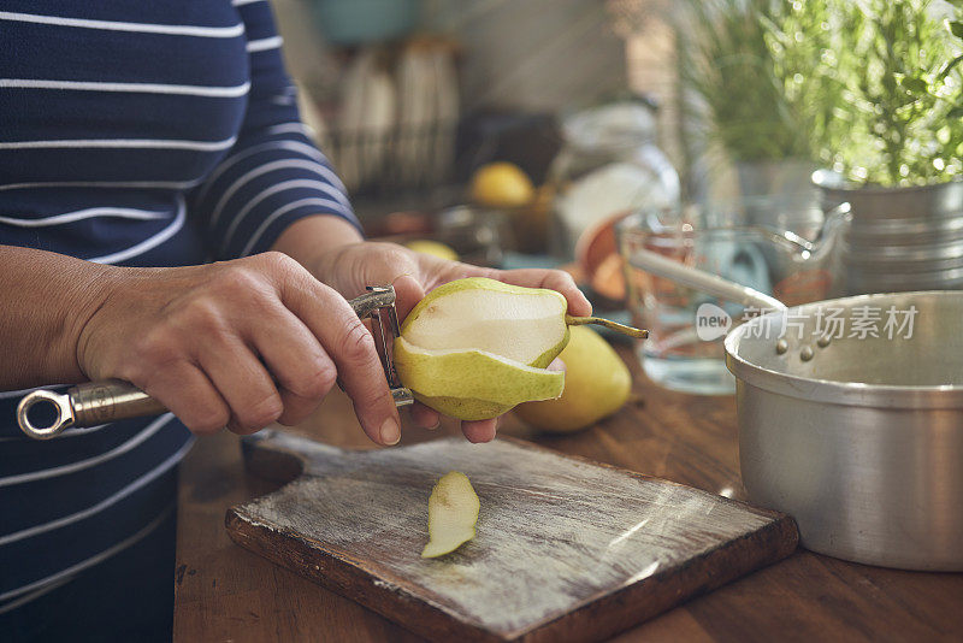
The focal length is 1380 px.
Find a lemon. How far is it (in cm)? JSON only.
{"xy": [502, 186], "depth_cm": 147.1}
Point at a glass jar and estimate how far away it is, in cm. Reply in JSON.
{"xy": [607, 172], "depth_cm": 126.8}
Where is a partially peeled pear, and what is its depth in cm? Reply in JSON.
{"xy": [485, 347], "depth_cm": 70.5}
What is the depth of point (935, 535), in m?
0.611
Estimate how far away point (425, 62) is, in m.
1.964
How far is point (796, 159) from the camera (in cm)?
100.3
